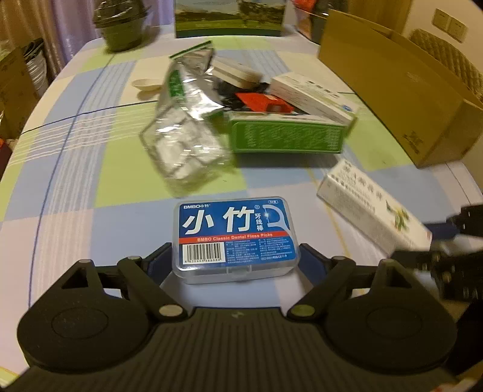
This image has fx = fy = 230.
Q1. The blue label at pixel (230, 233) — real length? A rough figure will do.
A1. My estimate is 7 centimeters.

Q2. Is it the brown cardboard box at pixel (425, 117) or the long white carton at pixel (346, 188) that's farther from the camera?
A2. Looks like the brown cardboard box.

